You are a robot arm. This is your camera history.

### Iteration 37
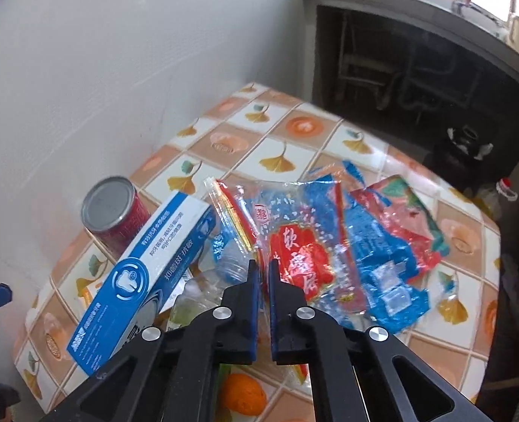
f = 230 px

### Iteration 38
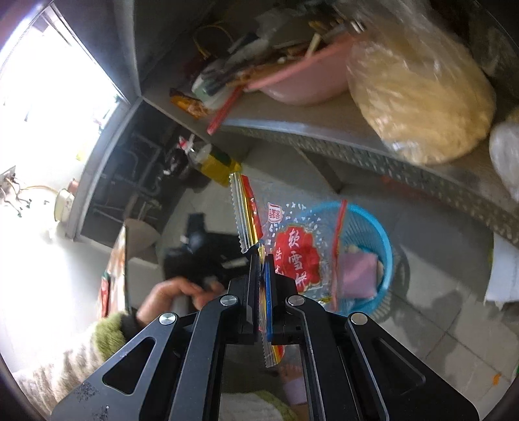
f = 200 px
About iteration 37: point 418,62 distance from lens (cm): 75.0
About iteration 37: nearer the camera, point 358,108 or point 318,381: point 318,381
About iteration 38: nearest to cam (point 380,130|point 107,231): point 380,130
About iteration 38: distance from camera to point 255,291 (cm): 9.7
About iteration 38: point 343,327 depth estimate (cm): 7.2
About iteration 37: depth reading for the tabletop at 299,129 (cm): 42.8
